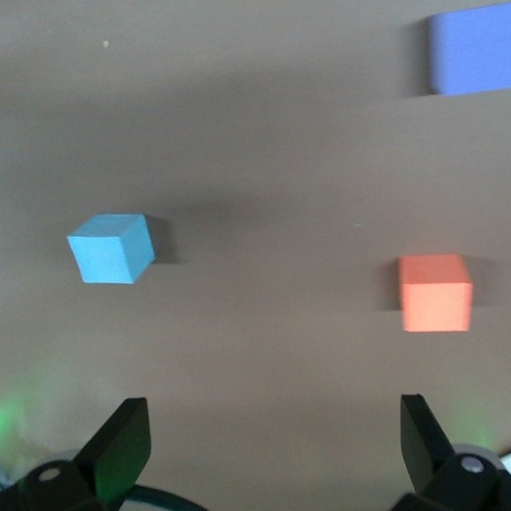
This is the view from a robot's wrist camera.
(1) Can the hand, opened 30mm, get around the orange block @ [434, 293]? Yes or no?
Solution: No.
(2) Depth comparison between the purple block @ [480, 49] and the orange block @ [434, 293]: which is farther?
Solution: The orange block.
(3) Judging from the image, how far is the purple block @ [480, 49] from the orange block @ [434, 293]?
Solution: Approx. 9.0in.
